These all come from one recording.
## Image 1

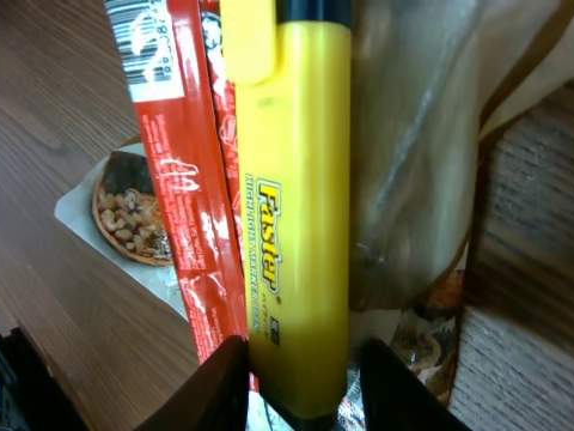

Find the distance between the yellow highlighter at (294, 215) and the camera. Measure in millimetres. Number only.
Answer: 66
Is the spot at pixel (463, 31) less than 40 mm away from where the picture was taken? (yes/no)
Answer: No
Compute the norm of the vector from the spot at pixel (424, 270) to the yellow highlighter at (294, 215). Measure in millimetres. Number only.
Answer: 36
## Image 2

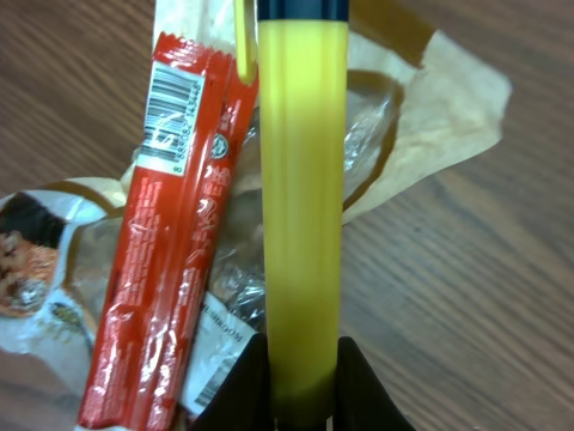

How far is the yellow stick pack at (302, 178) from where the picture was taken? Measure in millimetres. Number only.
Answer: 64
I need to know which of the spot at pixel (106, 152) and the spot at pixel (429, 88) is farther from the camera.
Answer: spot at pixel (106, 152)
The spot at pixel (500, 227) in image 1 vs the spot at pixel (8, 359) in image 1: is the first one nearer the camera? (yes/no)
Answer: Yes
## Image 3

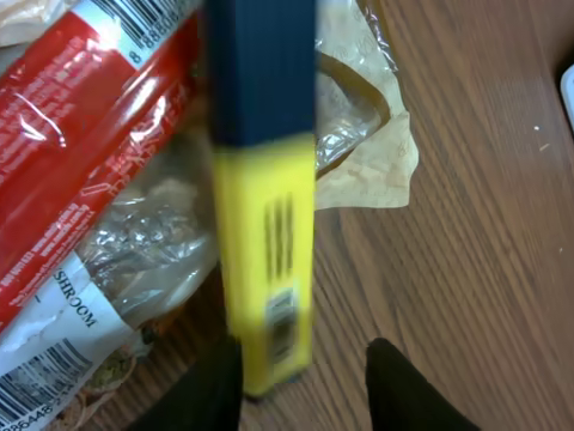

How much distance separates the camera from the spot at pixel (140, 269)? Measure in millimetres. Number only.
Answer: 99
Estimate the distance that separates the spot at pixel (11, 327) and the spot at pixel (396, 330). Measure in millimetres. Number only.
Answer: 158
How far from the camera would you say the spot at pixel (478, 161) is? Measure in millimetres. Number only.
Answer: 225
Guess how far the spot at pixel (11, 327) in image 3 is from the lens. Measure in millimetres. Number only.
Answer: 83
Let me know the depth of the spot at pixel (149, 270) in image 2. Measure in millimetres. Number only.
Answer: 121
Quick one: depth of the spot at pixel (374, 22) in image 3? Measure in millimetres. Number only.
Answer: 126
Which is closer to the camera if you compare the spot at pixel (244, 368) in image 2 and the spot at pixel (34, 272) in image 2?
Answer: spot at pixel (244, 368) in image 2
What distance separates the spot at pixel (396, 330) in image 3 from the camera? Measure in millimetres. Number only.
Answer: 190
